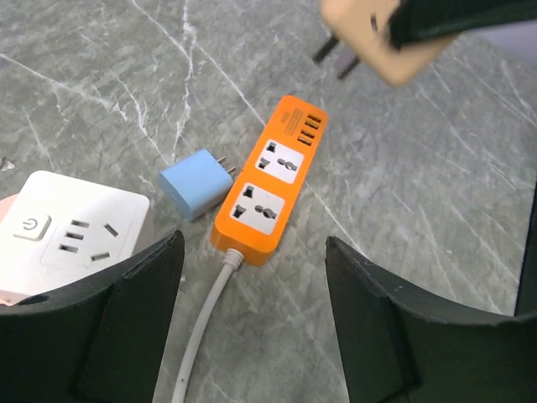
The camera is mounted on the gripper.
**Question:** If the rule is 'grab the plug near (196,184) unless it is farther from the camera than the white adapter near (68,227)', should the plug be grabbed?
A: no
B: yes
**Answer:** A

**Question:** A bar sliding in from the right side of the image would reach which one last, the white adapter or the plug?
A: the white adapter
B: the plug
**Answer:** A

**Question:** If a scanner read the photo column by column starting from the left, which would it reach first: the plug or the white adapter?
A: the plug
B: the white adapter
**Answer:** B

